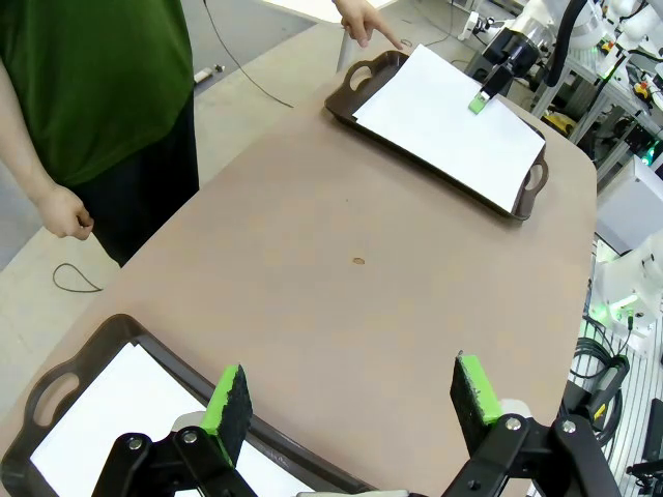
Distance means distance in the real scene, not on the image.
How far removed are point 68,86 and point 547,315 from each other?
2.474ft

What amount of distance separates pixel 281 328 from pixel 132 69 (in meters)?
0.422

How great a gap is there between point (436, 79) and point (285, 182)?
0.353 m

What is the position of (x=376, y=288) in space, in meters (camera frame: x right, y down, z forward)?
(0.060, 0.045, 0.474)

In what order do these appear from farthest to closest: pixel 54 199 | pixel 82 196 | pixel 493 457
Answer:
pixel 82 196
pixel 54 199
pixel 493 457

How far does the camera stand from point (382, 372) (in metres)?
0.422

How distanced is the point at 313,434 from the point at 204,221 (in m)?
0.302

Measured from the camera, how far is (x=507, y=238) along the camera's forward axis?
55.4cm

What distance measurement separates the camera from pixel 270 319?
432 mm

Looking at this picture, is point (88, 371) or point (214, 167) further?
point (214, 167)

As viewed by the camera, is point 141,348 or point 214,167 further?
point 214,167

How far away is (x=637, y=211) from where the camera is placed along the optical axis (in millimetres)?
1593

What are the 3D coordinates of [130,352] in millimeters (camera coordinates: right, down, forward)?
(-229, 114, 377)

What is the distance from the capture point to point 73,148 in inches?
17.67

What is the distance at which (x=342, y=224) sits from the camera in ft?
1.682

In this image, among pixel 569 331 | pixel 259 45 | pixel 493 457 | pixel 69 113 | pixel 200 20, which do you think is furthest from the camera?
pixel 259 45

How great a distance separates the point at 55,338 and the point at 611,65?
3.127 m

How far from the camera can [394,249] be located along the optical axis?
50.8 cm

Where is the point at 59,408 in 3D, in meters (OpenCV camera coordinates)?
(-0.311, 0.179, 0.324)

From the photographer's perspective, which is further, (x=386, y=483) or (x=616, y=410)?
(x=616, y=410)

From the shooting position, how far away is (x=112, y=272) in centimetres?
133.8

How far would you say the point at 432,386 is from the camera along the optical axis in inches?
16.60

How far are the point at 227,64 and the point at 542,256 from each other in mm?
2065
